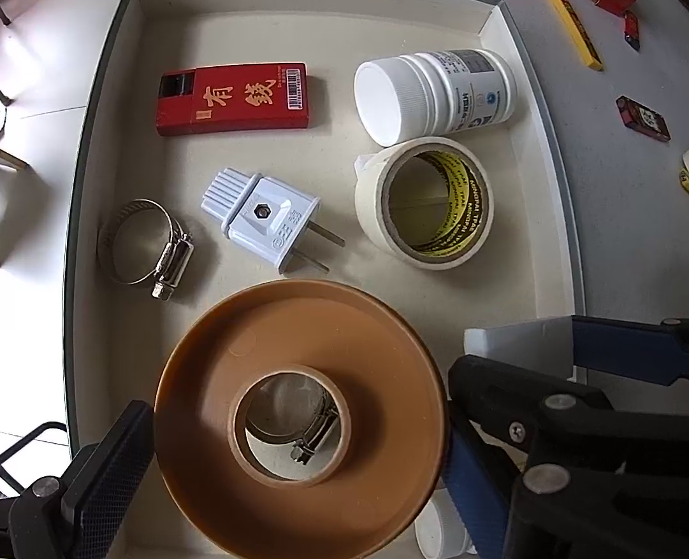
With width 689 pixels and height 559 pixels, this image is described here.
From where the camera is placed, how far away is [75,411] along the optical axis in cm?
10.6

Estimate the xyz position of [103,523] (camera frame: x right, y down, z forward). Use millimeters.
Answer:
(-51, 53, 61)

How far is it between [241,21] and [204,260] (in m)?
0.135

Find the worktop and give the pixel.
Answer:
(639, 225)

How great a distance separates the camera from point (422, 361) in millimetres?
99

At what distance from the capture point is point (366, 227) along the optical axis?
14.7 centimetres

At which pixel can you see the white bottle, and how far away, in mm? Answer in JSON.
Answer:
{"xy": [435, 95], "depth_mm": 143}

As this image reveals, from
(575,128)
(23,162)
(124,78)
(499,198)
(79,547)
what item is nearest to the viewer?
(79,547)

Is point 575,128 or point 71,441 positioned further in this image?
point 575,128

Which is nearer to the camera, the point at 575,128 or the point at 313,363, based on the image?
the point at 313,363

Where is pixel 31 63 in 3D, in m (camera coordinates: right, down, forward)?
(-0.783, -0.594, 0.660)

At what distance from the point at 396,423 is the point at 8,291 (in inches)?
33.34

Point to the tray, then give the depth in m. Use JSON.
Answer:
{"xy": [81, 199], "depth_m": 0.120}

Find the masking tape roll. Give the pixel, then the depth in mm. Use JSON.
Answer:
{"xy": [426, 202], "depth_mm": 165}

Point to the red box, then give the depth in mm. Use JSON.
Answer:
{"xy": [234, 99], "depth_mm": 154}

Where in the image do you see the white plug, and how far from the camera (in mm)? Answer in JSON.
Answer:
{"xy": [266, 218], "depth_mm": 143}

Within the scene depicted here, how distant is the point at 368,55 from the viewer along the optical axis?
0.184m

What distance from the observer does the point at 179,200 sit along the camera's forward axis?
154 millimetres

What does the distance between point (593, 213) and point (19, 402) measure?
3.013 ft

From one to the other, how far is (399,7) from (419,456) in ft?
0.726

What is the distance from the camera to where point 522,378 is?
0.285ft

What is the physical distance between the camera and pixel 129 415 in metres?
0.089

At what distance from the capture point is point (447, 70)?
143 millimetres
